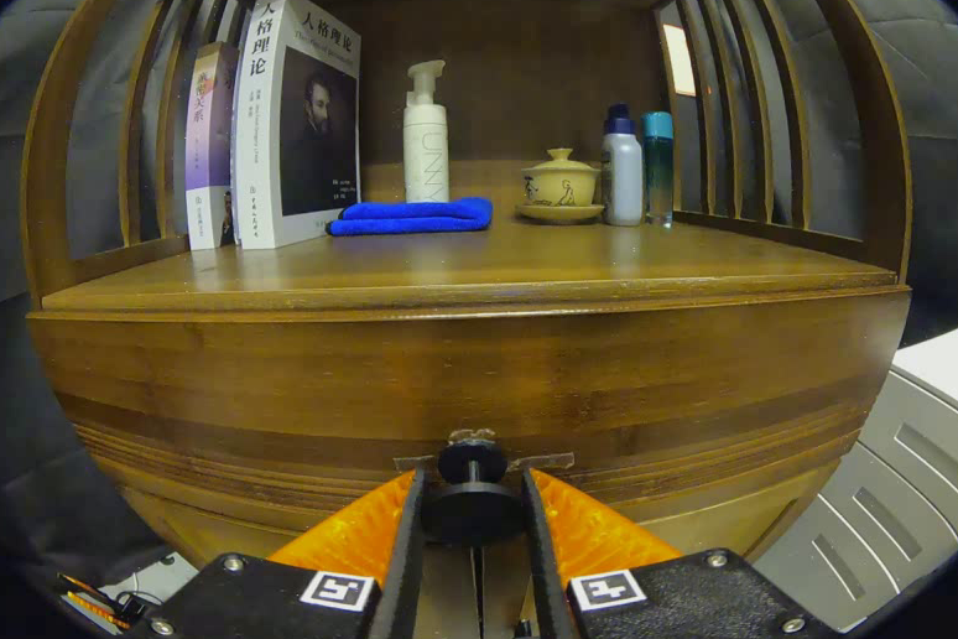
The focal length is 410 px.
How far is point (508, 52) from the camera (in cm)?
41.3
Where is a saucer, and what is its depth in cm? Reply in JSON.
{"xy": [561, 217], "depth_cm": 36.2}
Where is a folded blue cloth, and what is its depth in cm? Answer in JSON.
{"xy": [412, 217], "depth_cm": 33.0}
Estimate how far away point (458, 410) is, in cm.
14.0
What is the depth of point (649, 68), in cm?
41.8
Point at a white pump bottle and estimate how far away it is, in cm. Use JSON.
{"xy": [427, 139], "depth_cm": 35.1}
